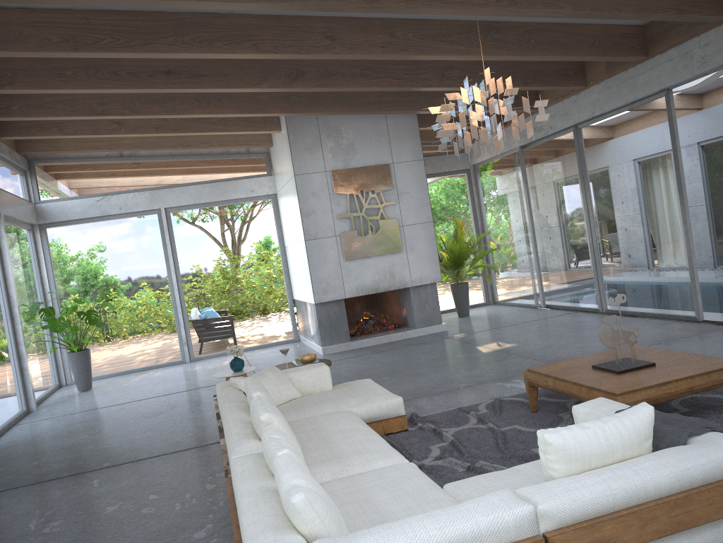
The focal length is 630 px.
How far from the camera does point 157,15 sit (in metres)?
5.88

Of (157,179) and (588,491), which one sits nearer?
(588,491)

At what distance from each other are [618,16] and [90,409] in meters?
7.42

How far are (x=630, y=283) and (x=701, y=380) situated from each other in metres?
4.80

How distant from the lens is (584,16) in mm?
5809

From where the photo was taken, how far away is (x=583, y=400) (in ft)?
13.5

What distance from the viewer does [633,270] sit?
27.4 ft

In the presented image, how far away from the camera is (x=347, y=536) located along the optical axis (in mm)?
2051

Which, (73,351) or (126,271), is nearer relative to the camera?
(73,351)

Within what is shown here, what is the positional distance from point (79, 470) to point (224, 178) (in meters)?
6.68

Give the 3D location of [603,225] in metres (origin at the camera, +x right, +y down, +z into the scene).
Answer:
(3.40, -0.64, 8.81)

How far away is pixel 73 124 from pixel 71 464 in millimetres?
5298

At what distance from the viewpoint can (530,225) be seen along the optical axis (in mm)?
10495

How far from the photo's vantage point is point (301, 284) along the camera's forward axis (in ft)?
33.1

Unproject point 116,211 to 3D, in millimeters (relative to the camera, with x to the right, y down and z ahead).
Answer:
(-4106, -1013, 10509)

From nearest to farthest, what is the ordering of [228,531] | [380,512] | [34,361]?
[380,512]
[228,531]
[34,361]

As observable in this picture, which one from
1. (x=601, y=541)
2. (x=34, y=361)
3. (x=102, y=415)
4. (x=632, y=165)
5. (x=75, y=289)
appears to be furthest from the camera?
(x=75, y=289)

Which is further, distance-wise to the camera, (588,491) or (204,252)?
(204,252)

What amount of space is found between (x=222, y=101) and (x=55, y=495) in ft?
17.7

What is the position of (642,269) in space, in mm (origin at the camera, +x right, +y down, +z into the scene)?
(3669, -32, 8184)

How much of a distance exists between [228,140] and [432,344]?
488cm

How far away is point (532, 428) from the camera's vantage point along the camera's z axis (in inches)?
175

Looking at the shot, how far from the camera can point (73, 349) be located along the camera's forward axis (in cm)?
911
